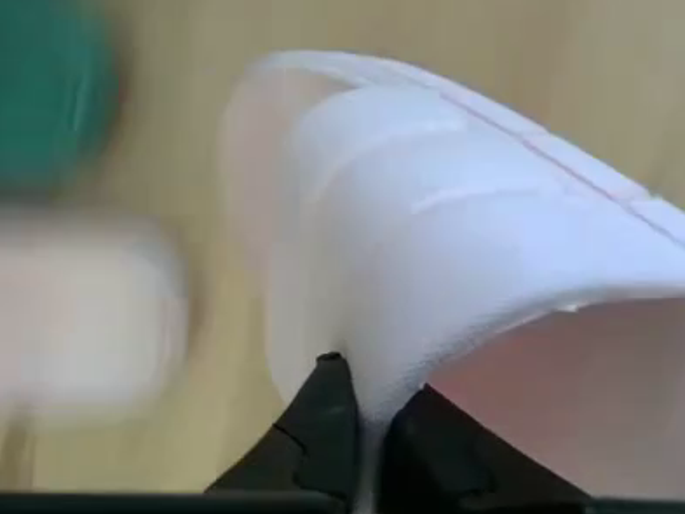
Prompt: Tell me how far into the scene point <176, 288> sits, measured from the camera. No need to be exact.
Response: I'd estimate 250 mm.

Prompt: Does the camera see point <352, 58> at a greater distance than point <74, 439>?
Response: no

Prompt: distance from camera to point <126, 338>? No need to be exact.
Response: About 239 mm.

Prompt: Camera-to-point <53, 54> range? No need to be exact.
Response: 199 mm, roughly.

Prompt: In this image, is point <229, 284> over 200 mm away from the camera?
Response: yes

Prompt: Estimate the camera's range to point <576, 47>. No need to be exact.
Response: Roughly 217 mm from the viewpoint.

